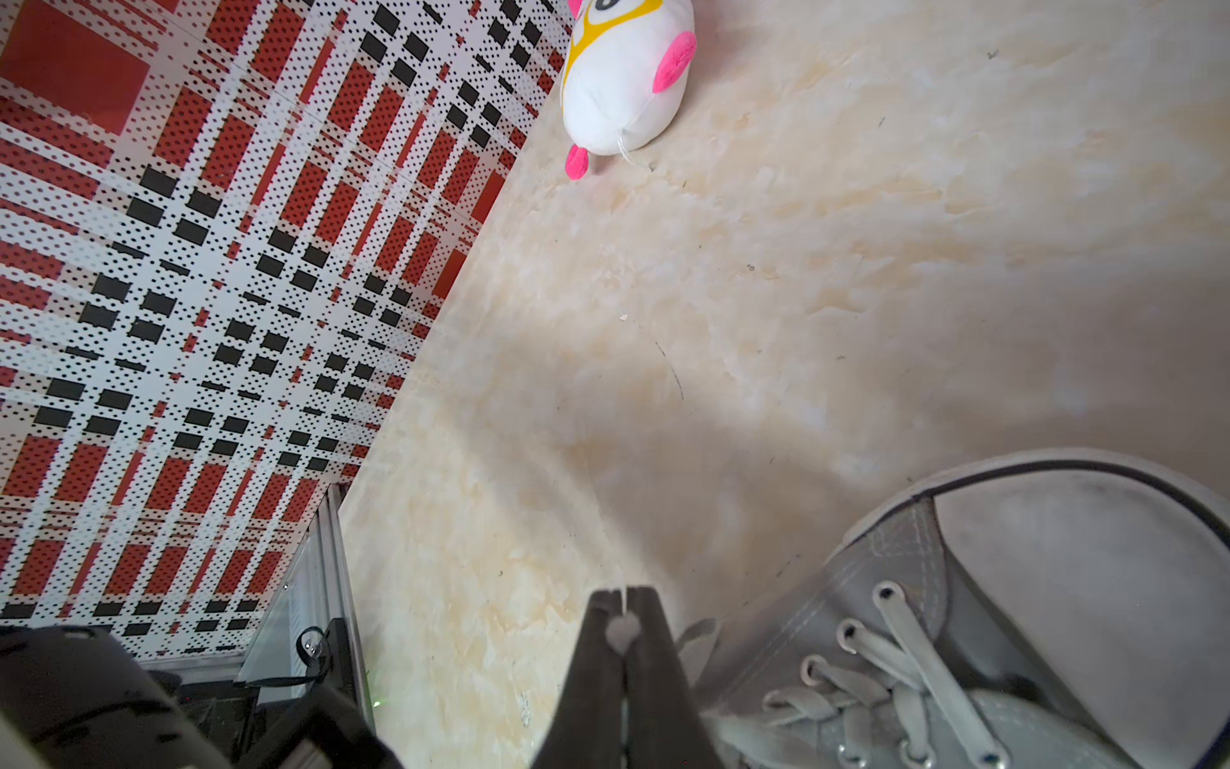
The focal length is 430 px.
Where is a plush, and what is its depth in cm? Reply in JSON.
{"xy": [634, 38], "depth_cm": 29.5}
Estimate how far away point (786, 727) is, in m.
0.13
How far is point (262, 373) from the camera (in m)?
0.52
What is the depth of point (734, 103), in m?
0.31
